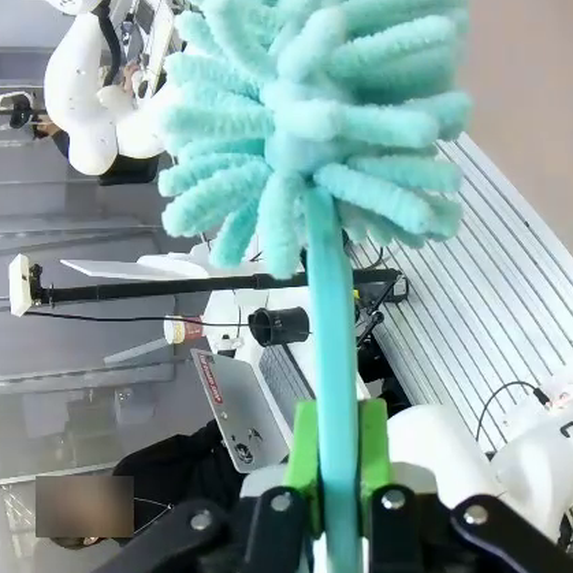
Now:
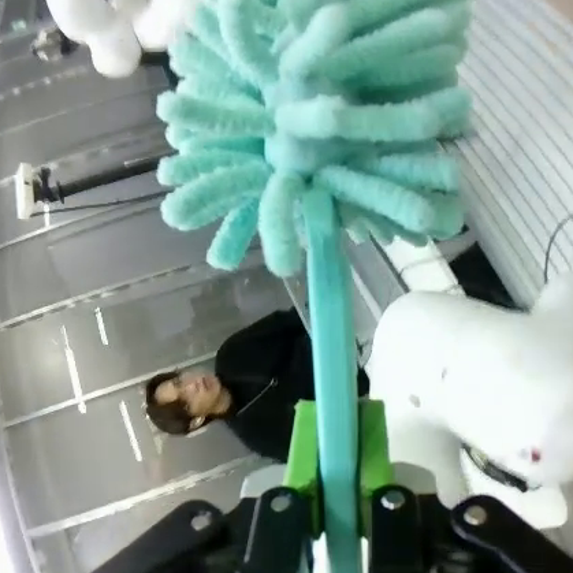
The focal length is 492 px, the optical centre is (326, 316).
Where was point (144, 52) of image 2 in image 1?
[119, 157]
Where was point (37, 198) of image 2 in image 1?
[32, 296]
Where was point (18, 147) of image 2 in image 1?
out of view
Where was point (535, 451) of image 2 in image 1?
out of view
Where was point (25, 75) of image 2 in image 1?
out of view
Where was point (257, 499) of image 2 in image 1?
on the gripper
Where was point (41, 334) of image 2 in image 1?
out of view
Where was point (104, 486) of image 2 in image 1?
out of view
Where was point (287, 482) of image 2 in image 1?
on the gripper
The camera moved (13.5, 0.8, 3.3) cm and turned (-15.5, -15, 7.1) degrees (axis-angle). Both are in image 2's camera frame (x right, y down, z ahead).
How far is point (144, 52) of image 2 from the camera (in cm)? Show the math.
Same point in image 1: (119, 157)
Lens distortion: too large to triangulate
Depth by eye ≈ 91.4 cm
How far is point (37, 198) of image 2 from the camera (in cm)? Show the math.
Same point in image 1: (32, 296)
Lens distortion: too large to triangulate
Depth by eye ≈ 50.5 cm
